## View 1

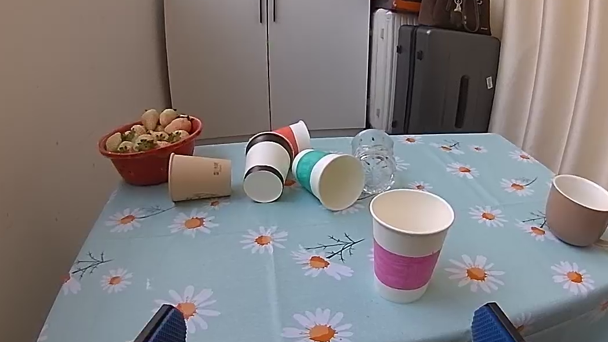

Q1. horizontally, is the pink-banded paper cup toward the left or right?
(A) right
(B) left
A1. A

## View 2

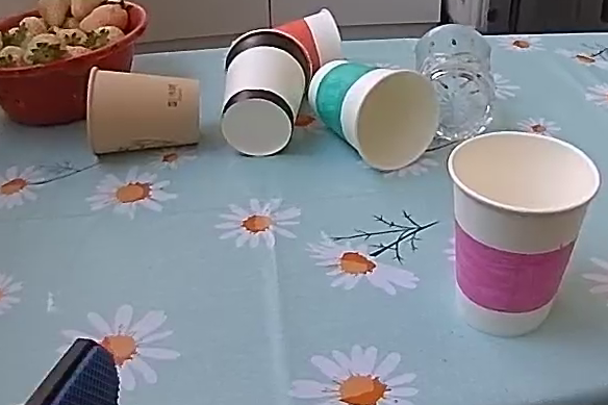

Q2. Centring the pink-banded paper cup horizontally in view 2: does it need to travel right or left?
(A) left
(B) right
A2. A

